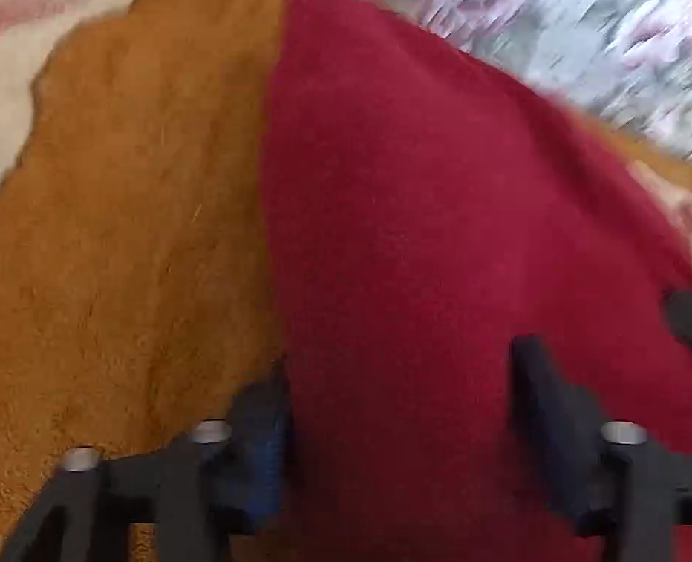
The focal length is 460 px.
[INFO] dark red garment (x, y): (421, 213)
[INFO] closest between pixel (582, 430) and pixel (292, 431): pixel (582, 430)
